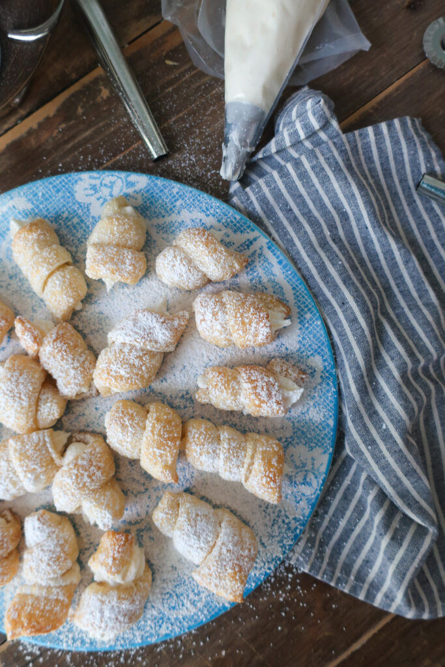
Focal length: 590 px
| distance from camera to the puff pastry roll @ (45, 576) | 36.2 centimetres |
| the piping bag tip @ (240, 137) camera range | 38.7 centimetres |
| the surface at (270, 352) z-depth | 39.5 centimetres |
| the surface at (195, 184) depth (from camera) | 40.9 centimetres |
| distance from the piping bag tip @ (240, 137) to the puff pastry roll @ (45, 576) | 30.4 centimetres |
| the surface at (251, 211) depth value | 40.0 centimetres |
